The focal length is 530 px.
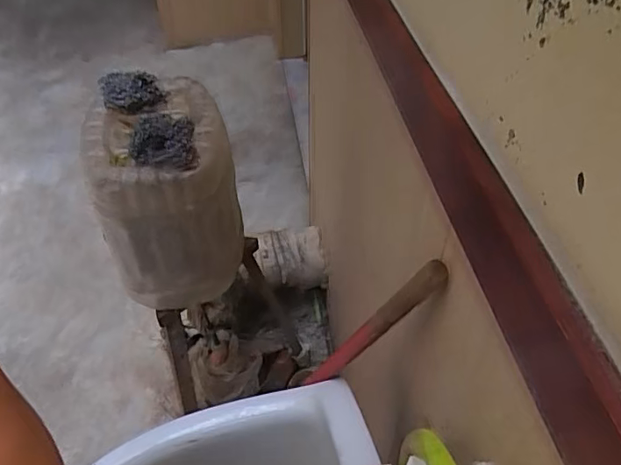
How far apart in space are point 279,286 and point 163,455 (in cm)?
62.0

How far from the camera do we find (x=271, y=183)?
1608 mm

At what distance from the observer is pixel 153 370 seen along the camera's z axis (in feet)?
4.126

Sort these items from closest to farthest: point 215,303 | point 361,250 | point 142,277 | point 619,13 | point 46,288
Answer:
point 619,13 < point 142,277 < point 215,303 < point 46,288 < point 361,250

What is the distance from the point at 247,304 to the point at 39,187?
0.821m

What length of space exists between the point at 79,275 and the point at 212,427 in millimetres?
982

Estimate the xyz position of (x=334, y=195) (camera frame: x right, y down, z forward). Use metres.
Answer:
(0.083, -0.129, 1.853)

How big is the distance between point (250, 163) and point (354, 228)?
44.2 cm

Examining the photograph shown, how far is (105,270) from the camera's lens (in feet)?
4.723

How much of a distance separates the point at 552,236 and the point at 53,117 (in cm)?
187.8

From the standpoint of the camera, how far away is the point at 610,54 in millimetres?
227

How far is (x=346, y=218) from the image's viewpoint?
186.8cm

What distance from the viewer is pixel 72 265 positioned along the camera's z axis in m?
1.506

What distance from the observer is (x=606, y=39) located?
226mm

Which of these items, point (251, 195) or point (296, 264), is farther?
point (251, 195)

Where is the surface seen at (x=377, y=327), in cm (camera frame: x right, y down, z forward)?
(6.6, 9.4, 52.7)

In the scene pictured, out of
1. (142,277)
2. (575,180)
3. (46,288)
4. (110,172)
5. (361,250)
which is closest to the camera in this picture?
(575,180)

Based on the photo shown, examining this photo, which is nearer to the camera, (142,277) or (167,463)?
(167,463)

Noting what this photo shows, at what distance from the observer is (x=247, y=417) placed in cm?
66.7

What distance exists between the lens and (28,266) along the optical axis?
1579 millimetres

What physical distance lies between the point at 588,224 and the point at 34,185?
167.8 centimetres

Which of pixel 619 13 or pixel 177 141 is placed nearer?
pixel 619 13

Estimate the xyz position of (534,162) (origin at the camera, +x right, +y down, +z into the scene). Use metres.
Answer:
(0.128, -0.040, 0.300)
